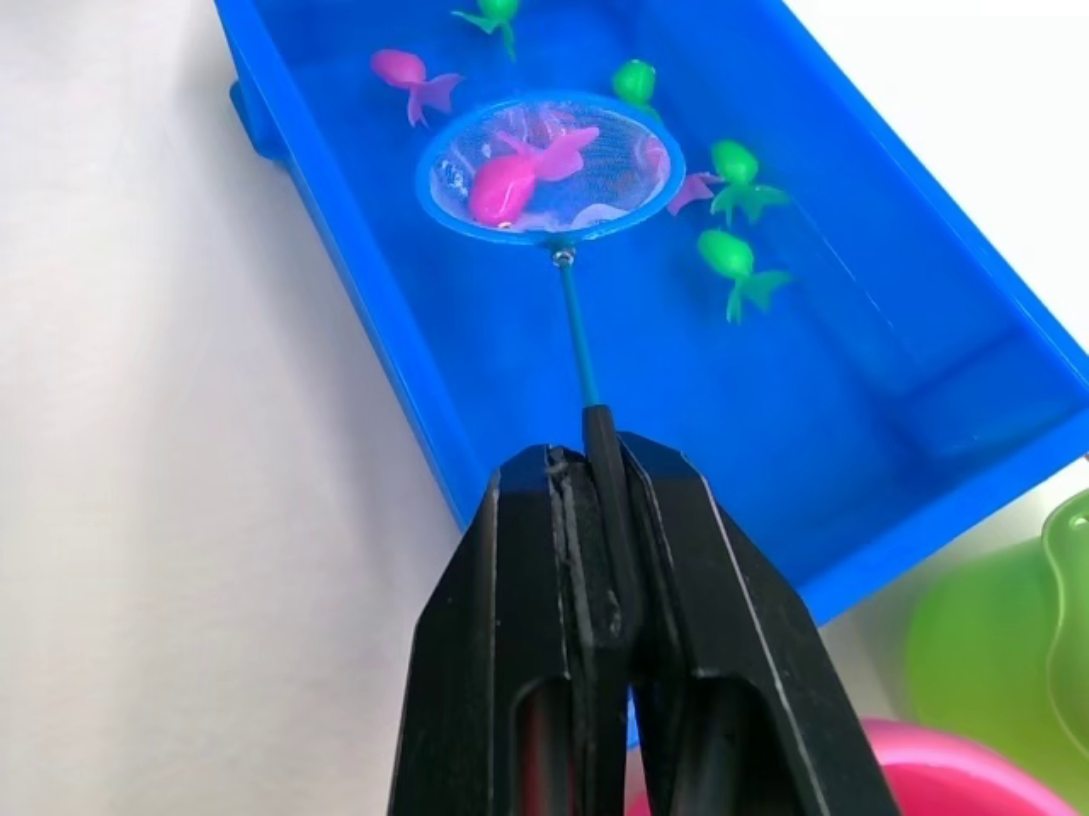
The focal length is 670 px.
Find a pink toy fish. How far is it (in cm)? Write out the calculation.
Position in the image: (402, 68)
Edges: (373, 71), (450, 106)
Size in pixels = sqrt((450 - 373)^2 + (106 - 71)^2) = 85 px
Actual size: about 3.4 cm
Distance = focal length * actual size / size in pixels = 670 * 3.4 / 85 = 26.8 cm
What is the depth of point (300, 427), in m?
0.231
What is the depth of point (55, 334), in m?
0.230
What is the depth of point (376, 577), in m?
0.214
